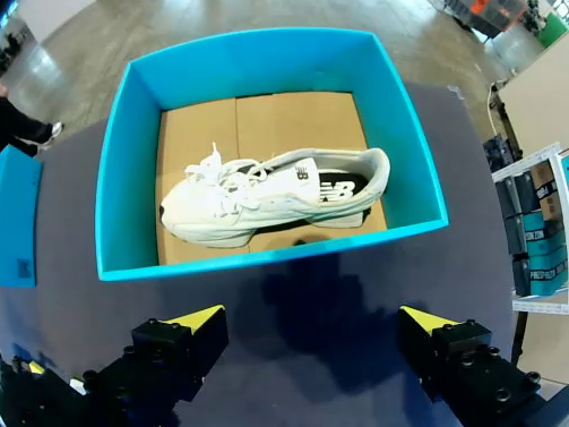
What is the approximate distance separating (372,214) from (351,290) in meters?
0.119

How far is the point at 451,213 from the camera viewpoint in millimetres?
358

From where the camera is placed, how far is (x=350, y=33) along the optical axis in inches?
10.43

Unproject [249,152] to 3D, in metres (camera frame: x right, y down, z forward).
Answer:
(-0.056, -0.095, 0.361)

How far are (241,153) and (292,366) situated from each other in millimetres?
331

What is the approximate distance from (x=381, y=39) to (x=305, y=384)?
2264 millimetres

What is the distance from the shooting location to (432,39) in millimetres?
1587

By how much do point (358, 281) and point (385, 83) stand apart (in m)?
0.290

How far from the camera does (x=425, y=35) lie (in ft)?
5.212

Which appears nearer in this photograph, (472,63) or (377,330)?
(377,330)

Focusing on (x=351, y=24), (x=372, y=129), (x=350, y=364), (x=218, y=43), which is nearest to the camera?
(x=218, y=43)

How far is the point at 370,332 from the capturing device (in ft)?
1.022

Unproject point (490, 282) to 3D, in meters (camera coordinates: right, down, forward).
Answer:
(0.409, 0.137, 0.330)

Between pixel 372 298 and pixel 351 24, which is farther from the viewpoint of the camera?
pixel 351 24

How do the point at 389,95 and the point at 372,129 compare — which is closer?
the point at 389,95

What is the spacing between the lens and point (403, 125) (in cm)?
25.8

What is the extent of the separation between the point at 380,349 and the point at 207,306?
272mm

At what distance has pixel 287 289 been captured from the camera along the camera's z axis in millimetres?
324

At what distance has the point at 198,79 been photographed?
32.1cm

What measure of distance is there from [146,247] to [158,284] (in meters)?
0.064

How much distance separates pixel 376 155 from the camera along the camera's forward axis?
239 millimetres

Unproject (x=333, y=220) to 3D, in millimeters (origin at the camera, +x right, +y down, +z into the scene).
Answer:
(68, 9, 328)

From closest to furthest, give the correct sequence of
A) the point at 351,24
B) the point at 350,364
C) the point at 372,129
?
the point at 350,364 < the point at 372,129 < the point at 351,24
